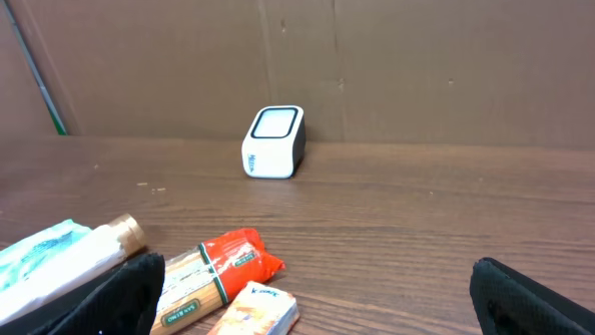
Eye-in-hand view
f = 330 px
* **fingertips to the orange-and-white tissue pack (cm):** 5 to the left / 16 down / 12 forward
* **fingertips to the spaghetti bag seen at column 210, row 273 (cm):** 10 to the left / 16 down / 16 forward
